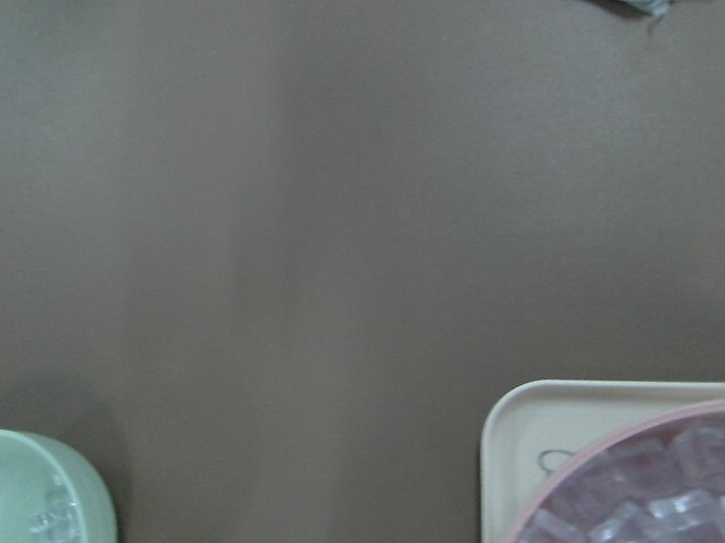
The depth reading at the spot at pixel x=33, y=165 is 398 millimeters.
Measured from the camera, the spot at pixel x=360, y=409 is 308 millimeters away.
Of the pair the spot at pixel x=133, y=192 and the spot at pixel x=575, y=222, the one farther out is the spot at pixel x=133, y=192.
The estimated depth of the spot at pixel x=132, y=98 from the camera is 386 millimeters.
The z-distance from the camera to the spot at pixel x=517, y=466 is 279 millimeters.
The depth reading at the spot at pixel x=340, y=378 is 314 millimeters.
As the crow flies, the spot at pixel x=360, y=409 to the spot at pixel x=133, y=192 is 220 millimeters.
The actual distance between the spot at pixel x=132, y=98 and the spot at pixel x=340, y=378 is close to 257 millimeters.
